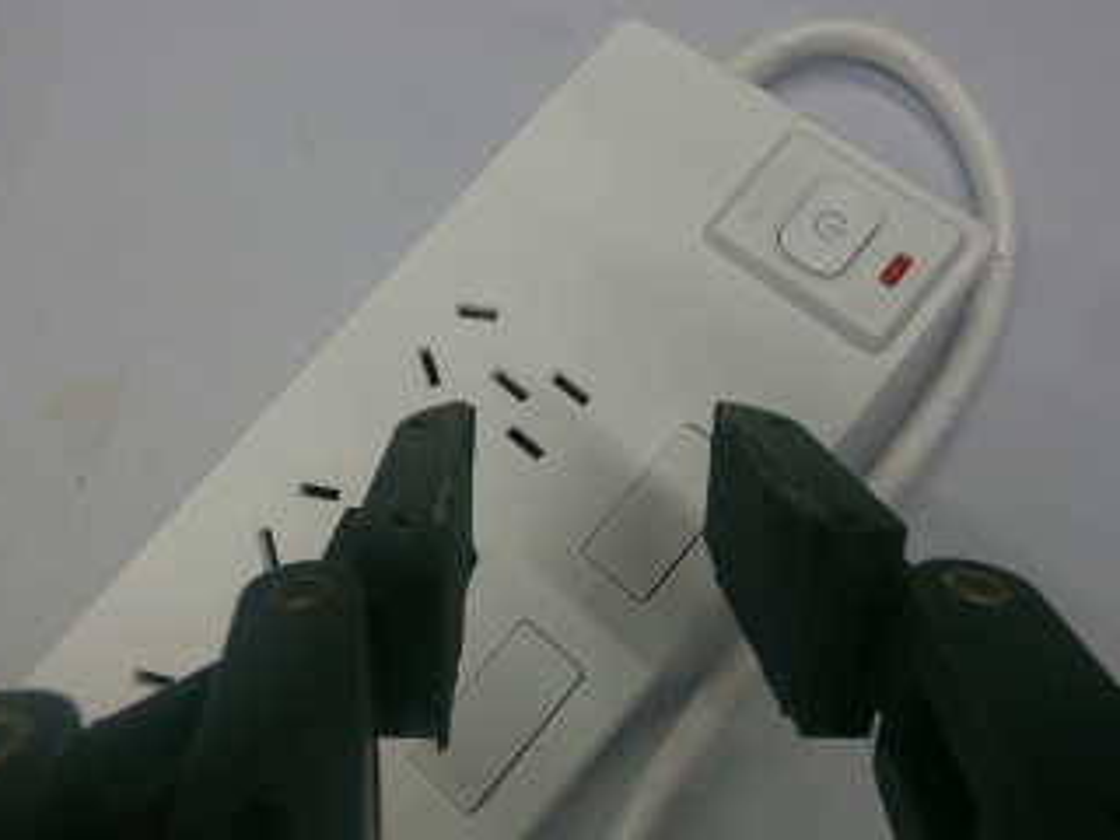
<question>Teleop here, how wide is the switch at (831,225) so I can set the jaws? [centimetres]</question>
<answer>About 1.2 cm</answer>
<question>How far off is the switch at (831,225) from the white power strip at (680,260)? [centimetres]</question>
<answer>About 2.7 cm</answer>
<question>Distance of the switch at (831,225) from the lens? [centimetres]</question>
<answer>About 13.6 cm</answer>
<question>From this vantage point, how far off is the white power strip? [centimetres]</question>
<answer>About 14.1 cm</answer>
